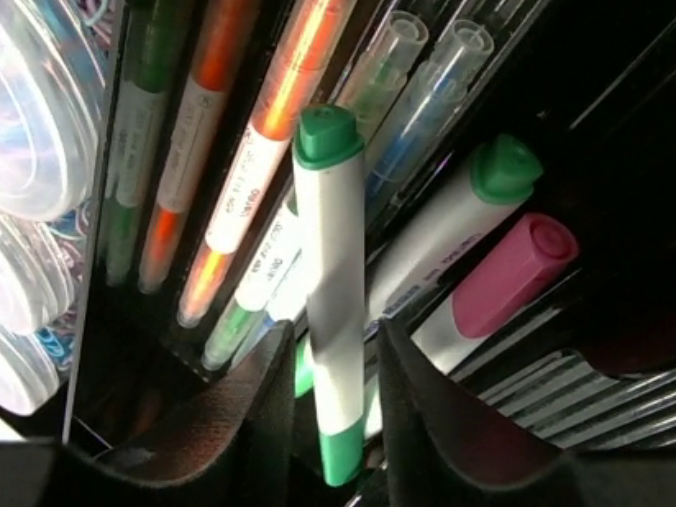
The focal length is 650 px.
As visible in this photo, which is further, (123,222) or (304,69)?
(123,222)

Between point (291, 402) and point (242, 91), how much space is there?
6.7 cm

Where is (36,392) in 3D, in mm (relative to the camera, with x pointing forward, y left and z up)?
(215, 100, -46)

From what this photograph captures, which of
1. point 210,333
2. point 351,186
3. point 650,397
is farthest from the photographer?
point 210,333

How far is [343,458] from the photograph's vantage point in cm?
17.6

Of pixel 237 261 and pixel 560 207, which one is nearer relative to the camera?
pixel 560 207

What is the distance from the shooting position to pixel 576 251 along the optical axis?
0.118 m

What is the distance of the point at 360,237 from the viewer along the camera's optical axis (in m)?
0.120

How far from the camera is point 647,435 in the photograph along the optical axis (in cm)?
14.1

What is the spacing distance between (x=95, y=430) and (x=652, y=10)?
0.216m

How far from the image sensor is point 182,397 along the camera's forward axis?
0.247 m

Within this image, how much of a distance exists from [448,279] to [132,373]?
147 millimetres

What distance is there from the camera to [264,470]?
95mm

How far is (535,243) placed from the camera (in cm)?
11.7

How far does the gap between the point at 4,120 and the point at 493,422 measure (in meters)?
0.094

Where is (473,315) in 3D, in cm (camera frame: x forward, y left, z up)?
(13.3, -2.8, -1.3)

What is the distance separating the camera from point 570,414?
15.0cm

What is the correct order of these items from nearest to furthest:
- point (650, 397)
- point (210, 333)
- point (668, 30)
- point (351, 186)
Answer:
point (668, 30), point (351, 186), point (650, 397), point (210, 333)

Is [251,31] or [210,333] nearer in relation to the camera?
[251,31]

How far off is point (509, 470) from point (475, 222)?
0.057 m

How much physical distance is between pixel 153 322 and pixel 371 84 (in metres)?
0.148

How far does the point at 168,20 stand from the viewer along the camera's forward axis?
0.132 m

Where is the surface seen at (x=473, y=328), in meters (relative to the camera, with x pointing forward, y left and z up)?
(0.135, -0.028, -0.016)
